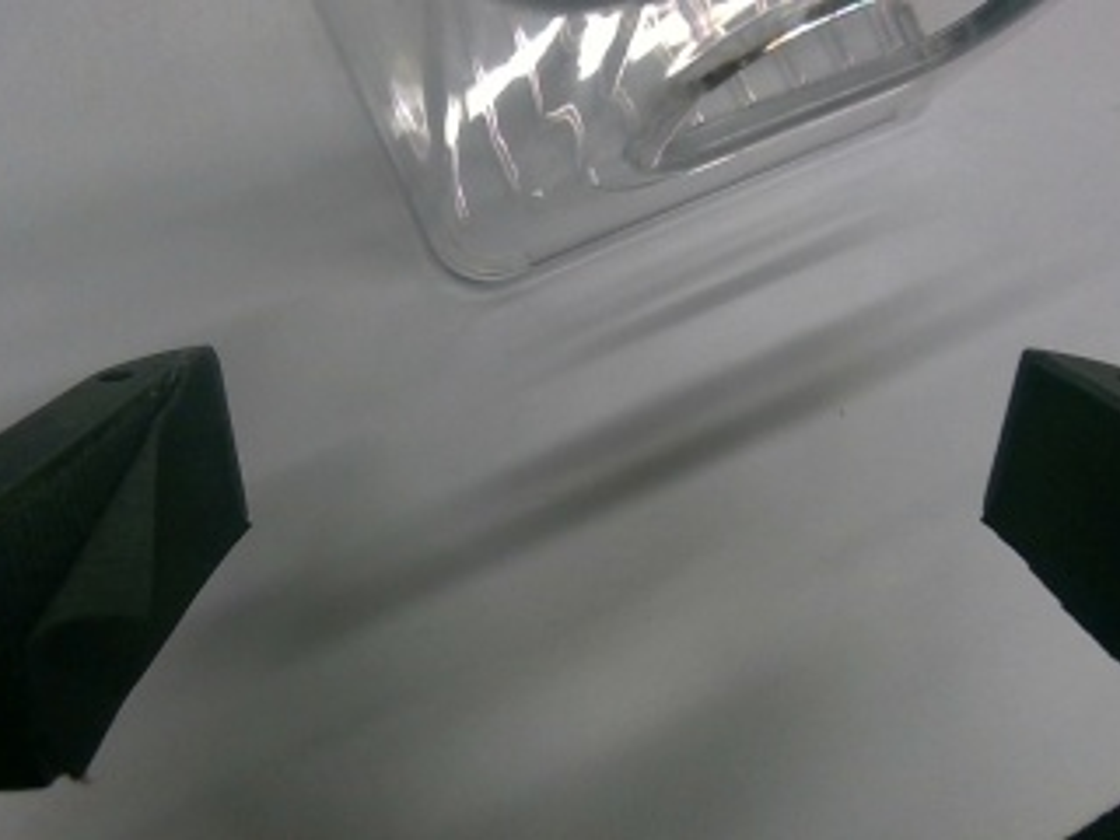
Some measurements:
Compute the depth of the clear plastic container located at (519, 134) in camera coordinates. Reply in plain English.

I'd estimate 0.120 meters.

